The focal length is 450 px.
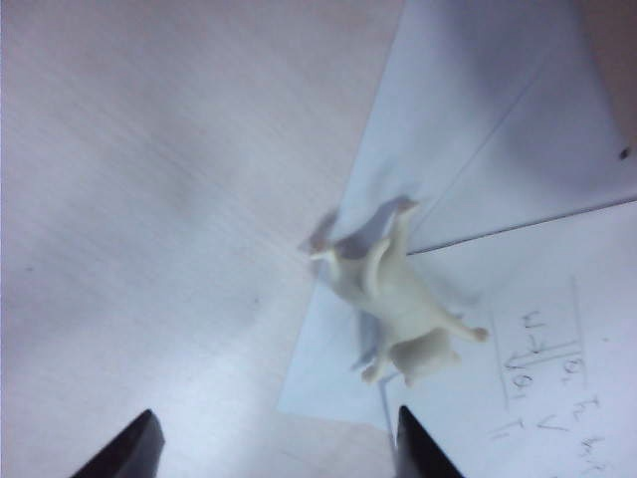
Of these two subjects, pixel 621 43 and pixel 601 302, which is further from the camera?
pixel 601 302

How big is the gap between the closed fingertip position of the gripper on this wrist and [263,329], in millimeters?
56

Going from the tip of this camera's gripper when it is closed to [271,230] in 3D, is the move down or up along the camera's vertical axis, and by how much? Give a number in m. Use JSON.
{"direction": "up", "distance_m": 0.039}

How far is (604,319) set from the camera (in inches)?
6.55

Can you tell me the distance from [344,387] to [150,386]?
0.218ft

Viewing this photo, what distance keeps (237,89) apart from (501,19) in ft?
0.246

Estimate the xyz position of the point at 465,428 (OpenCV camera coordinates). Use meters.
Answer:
(0.055, 0.074, 0.177)

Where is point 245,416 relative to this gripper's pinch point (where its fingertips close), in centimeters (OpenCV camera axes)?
(-1.9, 2.7, 6.6)

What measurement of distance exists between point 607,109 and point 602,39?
0.020 metres

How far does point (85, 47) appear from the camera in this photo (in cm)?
11.5

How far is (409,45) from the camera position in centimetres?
12.5

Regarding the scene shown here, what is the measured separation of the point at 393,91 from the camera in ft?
0.421

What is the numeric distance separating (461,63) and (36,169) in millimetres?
121

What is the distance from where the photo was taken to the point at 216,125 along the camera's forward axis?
0.411 ft

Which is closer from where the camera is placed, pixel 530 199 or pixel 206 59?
pixel 206 59

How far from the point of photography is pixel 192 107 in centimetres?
12.3

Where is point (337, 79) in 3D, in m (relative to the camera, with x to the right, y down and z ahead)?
(0.004, -0.044, 0.125)

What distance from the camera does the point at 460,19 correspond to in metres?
0.124

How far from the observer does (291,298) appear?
14.7 cm

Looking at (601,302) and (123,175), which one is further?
(601,302)

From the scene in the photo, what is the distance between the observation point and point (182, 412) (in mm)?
157

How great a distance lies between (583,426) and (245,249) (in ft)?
0.513

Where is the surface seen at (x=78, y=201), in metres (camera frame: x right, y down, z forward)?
(-0.069, -0.010, 0.128)

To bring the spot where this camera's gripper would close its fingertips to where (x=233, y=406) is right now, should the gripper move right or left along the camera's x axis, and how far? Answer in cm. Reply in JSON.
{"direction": "left", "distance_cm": 2.3}
